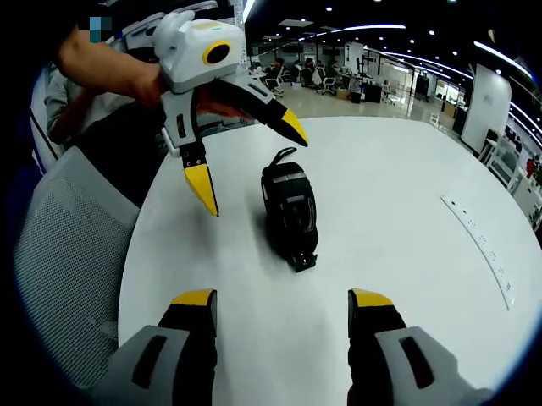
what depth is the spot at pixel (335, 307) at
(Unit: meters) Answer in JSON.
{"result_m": 0.155}
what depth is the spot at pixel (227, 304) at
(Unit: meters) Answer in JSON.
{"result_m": 0.163}
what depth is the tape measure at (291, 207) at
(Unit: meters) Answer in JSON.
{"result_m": 0.165}
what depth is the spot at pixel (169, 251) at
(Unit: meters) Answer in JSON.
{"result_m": 0.212}
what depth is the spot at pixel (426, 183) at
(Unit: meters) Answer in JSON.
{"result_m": 0.280}
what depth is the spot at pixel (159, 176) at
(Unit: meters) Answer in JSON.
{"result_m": 0.359}
